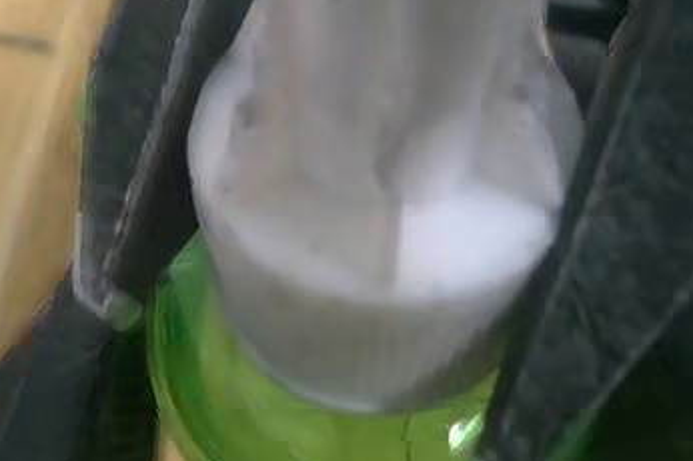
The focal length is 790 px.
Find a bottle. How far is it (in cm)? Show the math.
Pixel: (331, 275)
Opposite edges: (193, 119), (566, 184)
Span in the image = √((566 - 193)² + (184 - 119)²) = 379 px
Real span ≈ 2.9 cm
Depth = focal length · real span / span in the image = 790 · 2.9 / 379 = 6.0 cm
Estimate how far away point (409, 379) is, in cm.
6.2
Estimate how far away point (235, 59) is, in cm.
6.2
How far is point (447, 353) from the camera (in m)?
0.060
